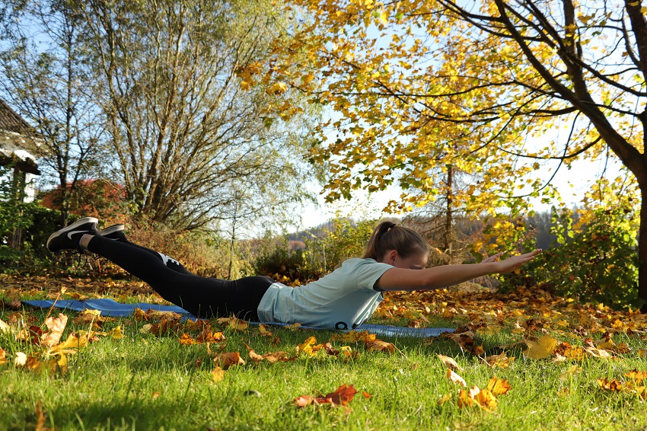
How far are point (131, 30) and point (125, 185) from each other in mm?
4223

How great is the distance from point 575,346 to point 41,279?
8622 millimetres

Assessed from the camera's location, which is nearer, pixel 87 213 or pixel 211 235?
pixel 87 213

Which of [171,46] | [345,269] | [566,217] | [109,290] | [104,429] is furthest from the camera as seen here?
[171,46]

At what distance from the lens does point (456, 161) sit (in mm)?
7562

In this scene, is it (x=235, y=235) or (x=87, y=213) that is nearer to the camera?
(x=87, y=213)

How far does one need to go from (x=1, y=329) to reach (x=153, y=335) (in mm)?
642

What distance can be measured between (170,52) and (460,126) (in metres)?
9.24

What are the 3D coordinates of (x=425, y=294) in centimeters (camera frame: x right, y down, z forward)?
(182, 140, 843)

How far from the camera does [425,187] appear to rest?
722 centimetres

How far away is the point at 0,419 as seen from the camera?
1.08m

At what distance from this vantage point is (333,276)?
9.85 ft

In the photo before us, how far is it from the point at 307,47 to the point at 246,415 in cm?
579

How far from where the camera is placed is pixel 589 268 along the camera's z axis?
7.75 metres

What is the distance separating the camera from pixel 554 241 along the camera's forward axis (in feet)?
28.8

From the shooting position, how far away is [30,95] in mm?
11047

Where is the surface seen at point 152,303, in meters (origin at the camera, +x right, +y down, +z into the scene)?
(-1.74, 0.90, 4.82)

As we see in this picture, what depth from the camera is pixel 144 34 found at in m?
13.0

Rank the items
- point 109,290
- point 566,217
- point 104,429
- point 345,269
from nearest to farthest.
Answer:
point 104,429
point 345,269
point 109,290
point 566,217

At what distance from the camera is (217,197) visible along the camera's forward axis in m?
14.4

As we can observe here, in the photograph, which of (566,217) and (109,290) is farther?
(566,217)

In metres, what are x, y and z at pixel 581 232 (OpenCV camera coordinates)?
(4.53, 0.30, 8.32)

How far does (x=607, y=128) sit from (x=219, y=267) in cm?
827
